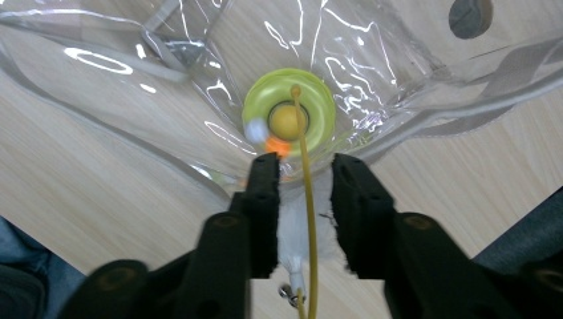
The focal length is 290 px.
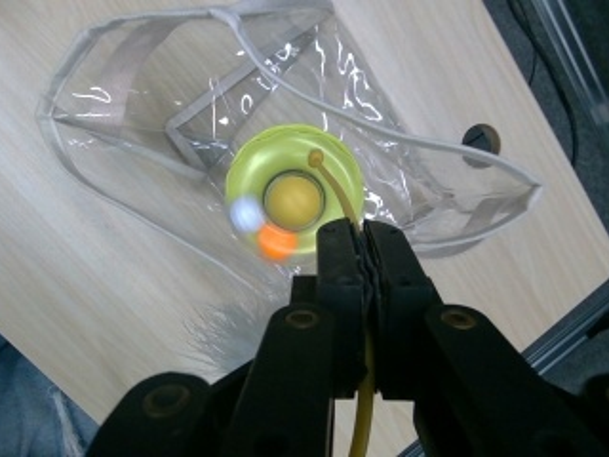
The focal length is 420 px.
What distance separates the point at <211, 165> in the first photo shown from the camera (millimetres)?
318
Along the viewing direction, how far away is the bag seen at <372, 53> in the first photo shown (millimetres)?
304
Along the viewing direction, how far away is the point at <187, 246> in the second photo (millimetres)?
427
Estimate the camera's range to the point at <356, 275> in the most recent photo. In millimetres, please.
83
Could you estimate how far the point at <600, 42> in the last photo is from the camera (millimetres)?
1138
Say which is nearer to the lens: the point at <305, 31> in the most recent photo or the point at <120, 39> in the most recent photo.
point at <120, 39> in the most recent photo
